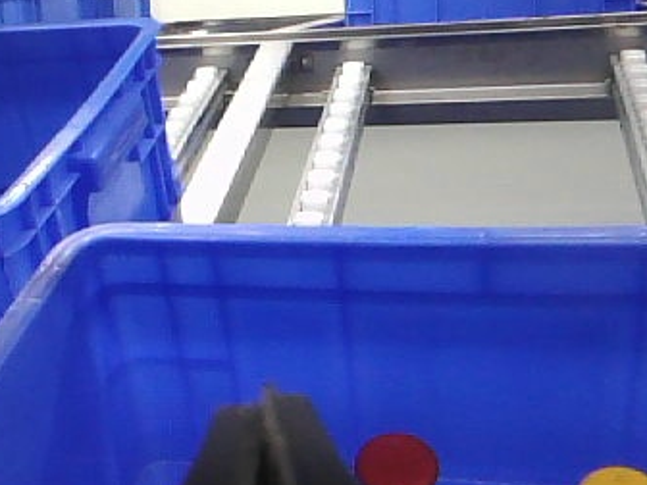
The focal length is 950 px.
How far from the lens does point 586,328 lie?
0.471 metres

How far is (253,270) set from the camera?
0.479 meters

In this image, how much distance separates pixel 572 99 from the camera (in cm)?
109.2

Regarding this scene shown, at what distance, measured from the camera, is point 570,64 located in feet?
3.624

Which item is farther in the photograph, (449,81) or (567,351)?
(449,81)

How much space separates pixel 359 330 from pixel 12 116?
1.563 feet

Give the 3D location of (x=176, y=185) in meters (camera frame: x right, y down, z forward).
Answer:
(-0.126, -0.048, 0.800)

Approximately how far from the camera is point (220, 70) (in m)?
1.134

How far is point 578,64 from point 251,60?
376 mm

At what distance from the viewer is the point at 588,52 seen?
109.6cm

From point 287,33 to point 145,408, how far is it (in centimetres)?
72.2

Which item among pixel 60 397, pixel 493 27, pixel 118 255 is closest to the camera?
pixel 60 397

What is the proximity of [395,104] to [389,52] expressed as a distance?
0.063 m

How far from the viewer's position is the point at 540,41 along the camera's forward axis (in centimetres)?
109.8

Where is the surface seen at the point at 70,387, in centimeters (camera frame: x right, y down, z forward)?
(-12.6, 7.2, 46.6)

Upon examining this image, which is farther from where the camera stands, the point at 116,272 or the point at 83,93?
the point at 83,93

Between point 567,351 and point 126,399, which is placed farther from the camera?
point 126,399

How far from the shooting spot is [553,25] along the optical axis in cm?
109.7

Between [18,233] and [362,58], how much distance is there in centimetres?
67.0

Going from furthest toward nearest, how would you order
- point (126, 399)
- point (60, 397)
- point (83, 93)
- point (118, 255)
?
1. point (83, 93)
2. point (126, 399)
3. point (118, 255)
4. point (60, 397)

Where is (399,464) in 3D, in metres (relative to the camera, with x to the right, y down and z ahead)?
(0.035, 0.104, 0.453)

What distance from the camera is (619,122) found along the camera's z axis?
3.278ft

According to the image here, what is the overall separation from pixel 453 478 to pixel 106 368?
201 mm
